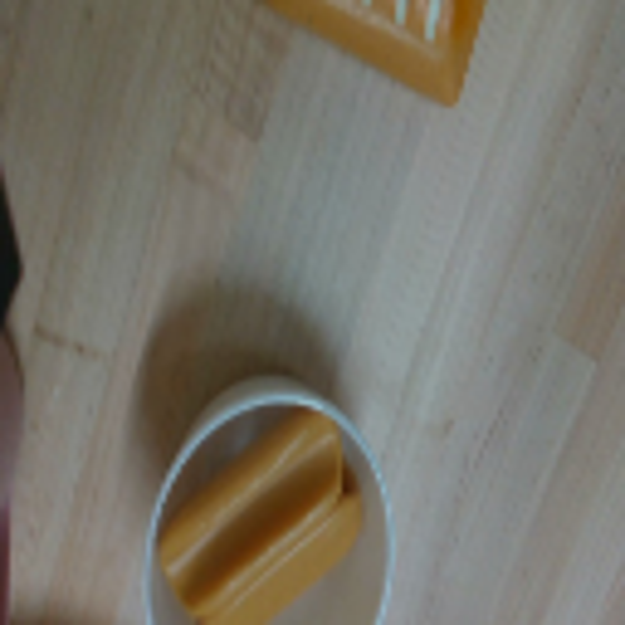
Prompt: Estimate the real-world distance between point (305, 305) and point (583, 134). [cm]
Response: 14.7

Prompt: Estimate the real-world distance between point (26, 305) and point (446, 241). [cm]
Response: 19.5

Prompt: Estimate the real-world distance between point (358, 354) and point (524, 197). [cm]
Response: 9.9

